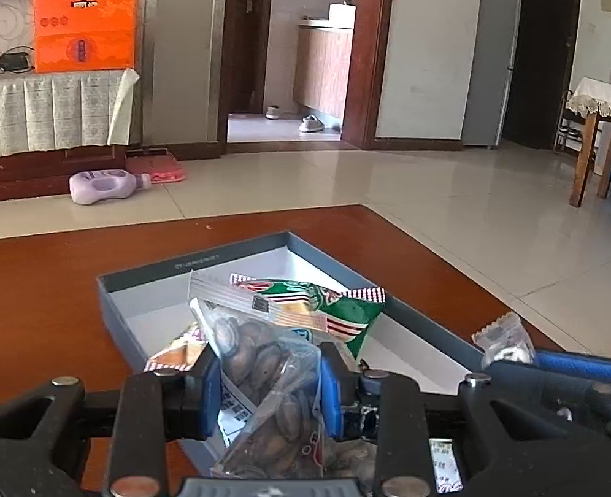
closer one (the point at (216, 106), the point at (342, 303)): the point at (342, 303)
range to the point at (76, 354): 29 cm
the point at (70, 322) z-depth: 31 cm
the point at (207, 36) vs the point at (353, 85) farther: the point at (353, 85)
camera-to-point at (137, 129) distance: 212 cm
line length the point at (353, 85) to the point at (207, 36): 108 cm
